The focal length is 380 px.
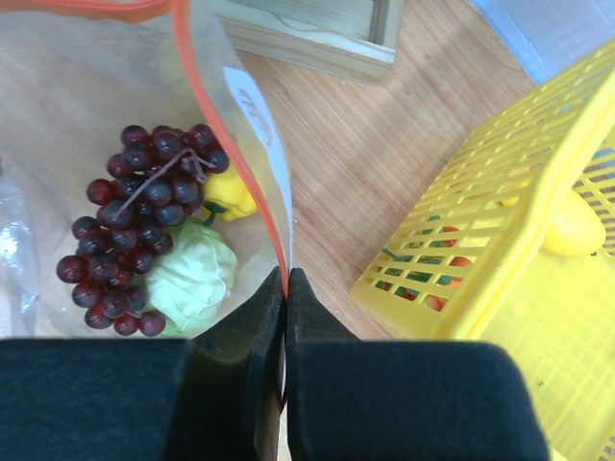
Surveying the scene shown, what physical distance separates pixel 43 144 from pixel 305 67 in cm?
26.5

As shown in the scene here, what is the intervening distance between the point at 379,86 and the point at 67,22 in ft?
1.040

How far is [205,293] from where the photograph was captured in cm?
28.6

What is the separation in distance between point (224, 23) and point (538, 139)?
0.925 feet

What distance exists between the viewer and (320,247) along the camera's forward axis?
397 mm

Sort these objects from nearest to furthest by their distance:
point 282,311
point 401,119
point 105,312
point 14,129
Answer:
point 282,311 < point 105,312 < point 14,129 < point 401,119

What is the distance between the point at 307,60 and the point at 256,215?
0.556ft

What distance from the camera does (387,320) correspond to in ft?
0.866

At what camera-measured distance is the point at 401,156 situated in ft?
1.387

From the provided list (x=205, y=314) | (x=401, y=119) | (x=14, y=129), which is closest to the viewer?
(x=205, y=314)

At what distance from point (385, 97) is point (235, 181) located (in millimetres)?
227

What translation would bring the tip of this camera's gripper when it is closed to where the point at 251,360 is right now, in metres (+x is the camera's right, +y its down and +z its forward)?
(-0.002, 0.003, -0.087)

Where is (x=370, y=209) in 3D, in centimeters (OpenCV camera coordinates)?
(7.2, -2.0, 41.1)

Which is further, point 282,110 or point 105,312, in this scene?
point 282,110

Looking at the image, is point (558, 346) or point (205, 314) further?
point (558, 346)

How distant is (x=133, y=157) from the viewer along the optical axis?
245mm

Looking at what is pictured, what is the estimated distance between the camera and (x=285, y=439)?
69mm

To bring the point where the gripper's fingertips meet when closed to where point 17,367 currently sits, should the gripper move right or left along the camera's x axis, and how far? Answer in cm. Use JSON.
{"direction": "left", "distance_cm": 1.8}

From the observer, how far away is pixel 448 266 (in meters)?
0.232

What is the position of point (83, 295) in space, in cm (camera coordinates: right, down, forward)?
(-14.6, 4.4, 24.4)

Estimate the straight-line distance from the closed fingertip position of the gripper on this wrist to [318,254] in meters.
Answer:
0.248

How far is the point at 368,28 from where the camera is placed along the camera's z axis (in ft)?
1.357

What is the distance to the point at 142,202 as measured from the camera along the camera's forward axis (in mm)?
252

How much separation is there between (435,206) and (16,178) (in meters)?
0.382

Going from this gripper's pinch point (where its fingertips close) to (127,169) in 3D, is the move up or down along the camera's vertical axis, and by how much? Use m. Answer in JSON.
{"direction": "up", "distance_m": 0.059}

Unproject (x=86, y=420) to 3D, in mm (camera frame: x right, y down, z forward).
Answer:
(-17, 15, 29)
